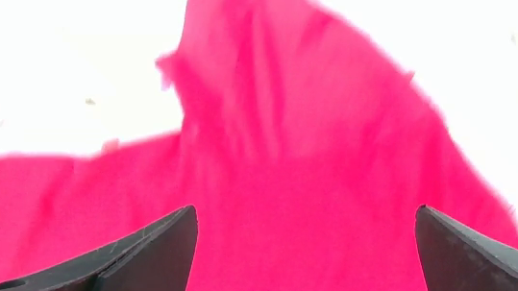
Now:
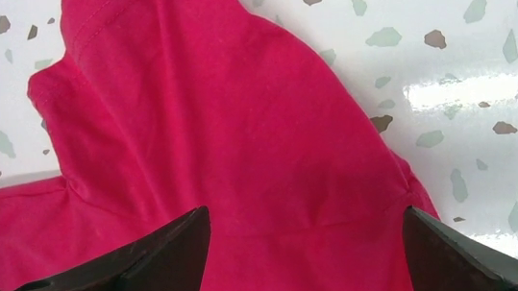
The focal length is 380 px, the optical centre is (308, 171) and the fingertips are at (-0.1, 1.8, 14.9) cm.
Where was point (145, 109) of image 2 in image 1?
[241, 70]
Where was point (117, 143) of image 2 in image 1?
[218, 97]
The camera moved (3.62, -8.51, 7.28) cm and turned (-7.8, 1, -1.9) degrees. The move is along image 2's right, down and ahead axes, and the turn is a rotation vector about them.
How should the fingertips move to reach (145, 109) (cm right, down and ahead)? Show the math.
Match in image 1: (241, 70)
Lens distortion: small
With the camera's turn undone = (241, 70) rotated by (7.8, -1, 1.9) degrees = (235, 9)
Parallax in y = 9 − 109 = -100 px
Pixels from centre = 9 − 171 = -162 px
Depth = (focal length × move down − pixels from centre × move ahead) / parallax = (380 × (-8.51) − (-162) × 7.28) / (-100) = (-3233.8 − (-1179.36)) / (-100) = -2054.44 / (-100) = 20.5 cm
Right of the camera = (x − centre x) × depth / focal length = (145 − 308) × 20.5 / 380 = -8.8 cm
Down from the camera = (y − centre y) × depth / focal length = (109 − 171) × 20.5 / 380 = -3.3 cm
Offset = (right, down, depth) − fingertips = (-8.8, -3.3, 20.5) − (-0.1, 1.8, 14.9) = (-8.7, -5.1, 5.6) cm
Between the fingers? no
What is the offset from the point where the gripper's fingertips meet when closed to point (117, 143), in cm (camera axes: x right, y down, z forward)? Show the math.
Match in image 1: (218, 97)
Lens distortion: small
With the camera's turn undone = (218, 97) rotated by (7.8, -1, 1.9) degrees = (211, 38)
Parallax in y = 38 − 143 = -105 px
Pixels from centre = 38 − 171 = -133 px
Depth = (focal length × move down − pixels from centre × move ahead) / parallax = (380 × (-8.51) − (-133) × 7.28) / (-105) = (-3233.8 − (-968.24)) / (-105) = -2265.56 / (-105) = 21.6 cm
Right of the camera = (x − centre x) × depth / focal length = (117 − 308) × 21.6 / 380 = -10.9 cm
Down from the camera = (y − centre y) × depth / focal length = (143 − 171) × 21.6 / 380 = -1.6 cm
Offset = (right, down, depth) − fingertips = (-10.9, -1.6, 21.6) − (-0.1, 1.8, 14.9) = (-10.8, -3.4, 6.7) cm
Between the fingers? no
